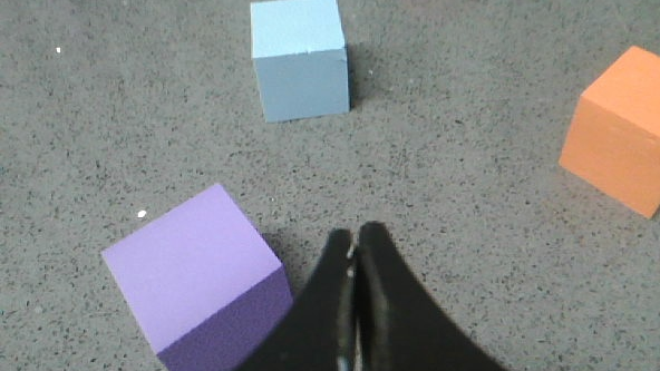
Sorting the purple cube seen at x=202, y=282 and the orange cube seen at x=642, y=120 by pixel row counted from the top, largest first, which ends up first in the list: the orange cube seen at x=642, y=120 or the purple cube seen at x=202, y=282? the purple cube
Would a line sliding down from the top of the photo reach the purple cube seen at x=202, y=282 before the orange cube seen at x=642, y=120? no
If the gripper moved right, as seen from its wrist camera, would that carry it toward the orange cube seen at x=642, y=120? yes
Measuring the gap starting at the gripper and ending at the orange cube seen at x=642, y=120, which direction would the ruler point, from the camera's view, left or right? right
